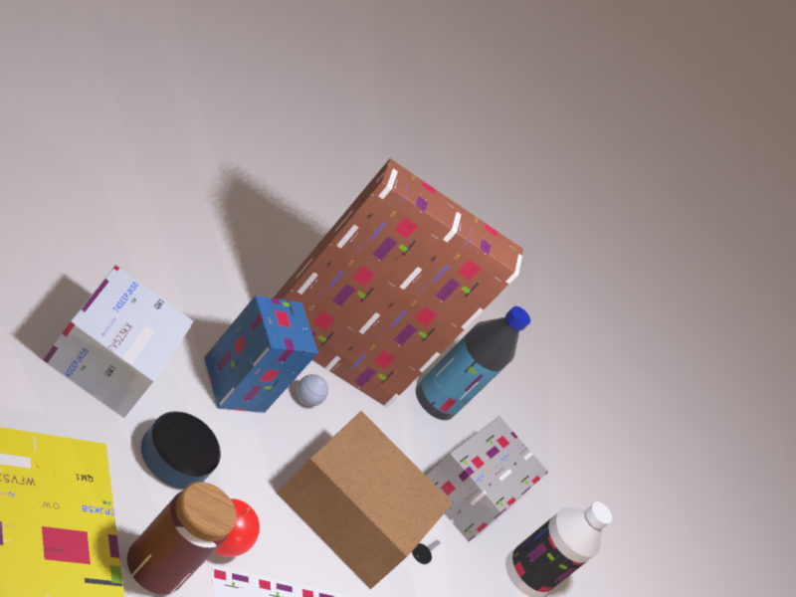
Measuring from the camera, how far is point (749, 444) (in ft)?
7.722

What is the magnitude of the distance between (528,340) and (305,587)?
673mm

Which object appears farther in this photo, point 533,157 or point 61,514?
point 533,157

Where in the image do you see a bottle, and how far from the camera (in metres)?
(557, 549), 1.780 metres

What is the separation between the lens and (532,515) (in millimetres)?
1936

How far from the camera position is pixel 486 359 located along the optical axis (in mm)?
1870

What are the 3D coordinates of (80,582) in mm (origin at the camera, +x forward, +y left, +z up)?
(1453, 314, -281)

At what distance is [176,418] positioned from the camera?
163.3cm

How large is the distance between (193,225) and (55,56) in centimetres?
30.3

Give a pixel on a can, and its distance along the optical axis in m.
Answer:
[180,449], 1.608 m

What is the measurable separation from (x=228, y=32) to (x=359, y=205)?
622 mm

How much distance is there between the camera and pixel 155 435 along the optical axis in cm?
160.2

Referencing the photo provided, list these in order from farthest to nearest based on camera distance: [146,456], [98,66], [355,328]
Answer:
1. [98,66]
2. [355,328]
3. [146,456]

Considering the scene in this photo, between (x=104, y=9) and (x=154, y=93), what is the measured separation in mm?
159

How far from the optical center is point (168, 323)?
166.2 centimetres

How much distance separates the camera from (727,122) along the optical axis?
10.162ft

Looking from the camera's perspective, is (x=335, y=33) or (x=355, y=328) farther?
(x=335, y=33)

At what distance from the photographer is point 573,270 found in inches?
93.58

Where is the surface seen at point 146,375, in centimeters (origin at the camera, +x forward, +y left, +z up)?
(159.4, 27.3, -8.4)
